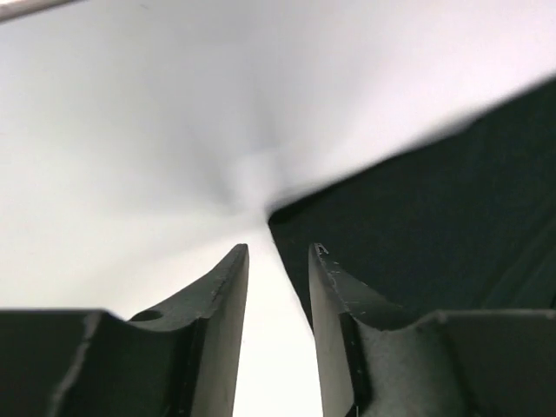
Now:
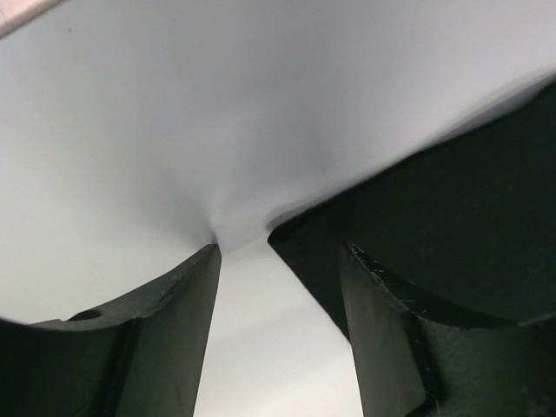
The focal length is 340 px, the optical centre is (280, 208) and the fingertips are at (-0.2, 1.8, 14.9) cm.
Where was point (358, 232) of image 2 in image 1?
[332, 228]
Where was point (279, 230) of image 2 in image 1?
[276, 214]
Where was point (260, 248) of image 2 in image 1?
[260, 232]
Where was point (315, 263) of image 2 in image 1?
[302, 252]
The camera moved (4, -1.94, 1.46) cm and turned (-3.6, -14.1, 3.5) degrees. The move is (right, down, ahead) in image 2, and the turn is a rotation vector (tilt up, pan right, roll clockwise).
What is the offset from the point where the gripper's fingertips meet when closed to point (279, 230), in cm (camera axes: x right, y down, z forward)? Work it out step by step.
Same point in image 1: (276, 214)
Lens distortion: small
Without the rotation = (276, 214) rotated by (3.6, 14.1, -3.5) degrees = (361, 190)
Shift in x = 361 - 279 = 82 px
Pixels from centre = 361 - 280 = 81 px
Depth = (focal length * move right - pixels from centre * move ahead) / shift = (340 * 4 - 81 * 1.46) / 82 = (1360 - 118.26) / 82 = 1241.74 / 82 = 15.1 cm
Right of the camera = (x - centre x) * depth / focal length = (279 - 280) * 15.1 / 340 = 0.0 cm
Down from the camera = (y - centre y) * depth / focal length = (230 - 208) * 15.1 / 340 = 1.0 cm
Offset = (right, down, depth) - fingertips = (0.0, 1.0, 15.1) - (-0.2, 1.8, 14.9) = (0.2, -0.8, 0.2) cm
Would the fingertips close on that exact spot? maybe
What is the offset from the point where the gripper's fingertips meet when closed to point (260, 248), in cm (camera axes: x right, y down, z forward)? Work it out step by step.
Same point in image 1: (260, 232)
Lens distortion: small
Without the rotation = (260, 232) rotated by (3.6, 14.1, -3.5) degrees = (345, 209)
Shift in x = 345 - 260 = 85 px
Pixels from centre = 345 - 280 = 65 px
Depth = (focal length * move right - pixels from centre * move ahead) / shift = (340 * 4 - 65 * 1.46) / 85 = (1360 - 94.9) / 85 = 1265.1 / 85 = 14.9 cm
Right of the camera = (x - centre x) * depth / focal length = (260 - 280) * 14.9 / 340 = -0.9 cm
Down from the camera = (y - centre y) * depth / focal length = (248 - 208) * 14.9 / 340 = 1.8 cm
Offset = (right, down, depth) - fingertips = (-0.9, 1.8, 14.9) - (-0.2, 1.8, 14.9) = (-0.7, 0.0, 0.0) cm
Would the fingertips close on that exact spot? yes
